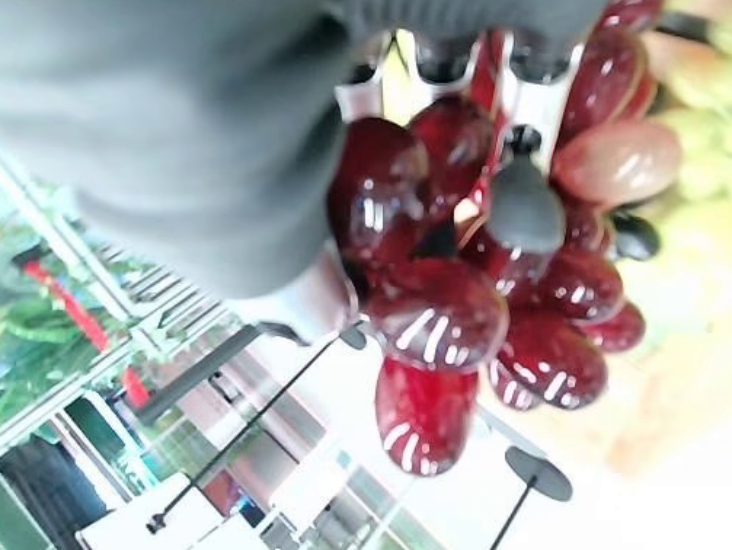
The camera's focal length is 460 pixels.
distance camera the surface at (x=226, y=25)
A rough figure will do. Use a full sentence. Answer: The camera's distance to the surface at (x=226, y=25) comes out to 5 cm.
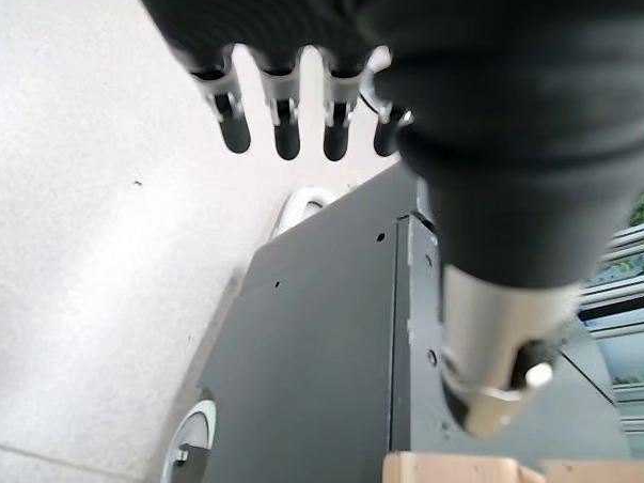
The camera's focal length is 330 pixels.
distance camera the surface at (x=32, y=347)
A rough figure will do. Use a full sentence. Answer: The camera's distance to the surface at (x=32, y=347) comes out to 42 cm.
